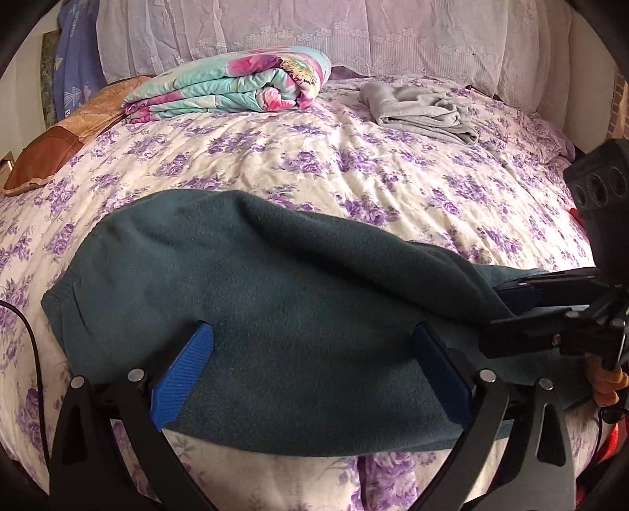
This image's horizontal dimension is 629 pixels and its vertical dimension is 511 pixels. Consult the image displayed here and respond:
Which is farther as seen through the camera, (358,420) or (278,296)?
(278,296)

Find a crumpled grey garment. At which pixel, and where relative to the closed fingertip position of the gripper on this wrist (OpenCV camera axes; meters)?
(421,108), offset (0.213, -0.328, 0.244)

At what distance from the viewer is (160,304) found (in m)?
0.095

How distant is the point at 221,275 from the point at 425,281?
100mm

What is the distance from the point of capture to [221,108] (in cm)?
37.5

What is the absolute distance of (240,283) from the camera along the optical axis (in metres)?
0.109

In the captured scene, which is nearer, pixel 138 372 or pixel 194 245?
pixel 138 372

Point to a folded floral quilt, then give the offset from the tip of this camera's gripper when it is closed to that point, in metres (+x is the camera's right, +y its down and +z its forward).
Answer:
[236, 85], offset (-0.140, -0.353, 0.216)

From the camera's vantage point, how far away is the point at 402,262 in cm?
11.2

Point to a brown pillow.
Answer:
(67, 134)

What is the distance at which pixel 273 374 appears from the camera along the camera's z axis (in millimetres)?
89

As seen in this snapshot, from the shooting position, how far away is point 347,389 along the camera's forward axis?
88 millimetres

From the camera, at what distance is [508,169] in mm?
365

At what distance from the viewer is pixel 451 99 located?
40.9 centimetres

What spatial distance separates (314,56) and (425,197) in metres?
0.524

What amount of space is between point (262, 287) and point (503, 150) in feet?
2.188

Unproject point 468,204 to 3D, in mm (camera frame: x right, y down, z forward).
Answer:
(185, -64, 239)

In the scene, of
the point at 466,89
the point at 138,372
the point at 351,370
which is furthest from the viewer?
the point at 466,89

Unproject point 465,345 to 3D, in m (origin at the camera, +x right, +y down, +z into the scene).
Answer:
(0.080, 0.046, 0.102)

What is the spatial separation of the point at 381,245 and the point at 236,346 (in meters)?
0.082
